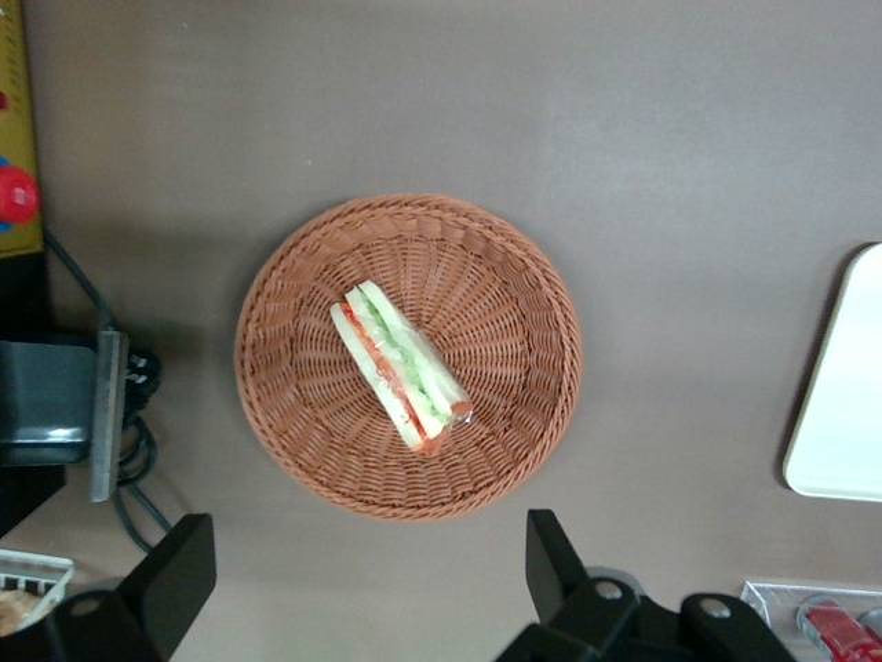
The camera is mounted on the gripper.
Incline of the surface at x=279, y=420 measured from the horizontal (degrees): 58
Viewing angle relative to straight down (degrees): 15
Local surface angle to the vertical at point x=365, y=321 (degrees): 45
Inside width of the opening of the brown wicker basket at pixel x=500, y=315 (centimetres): 27.3
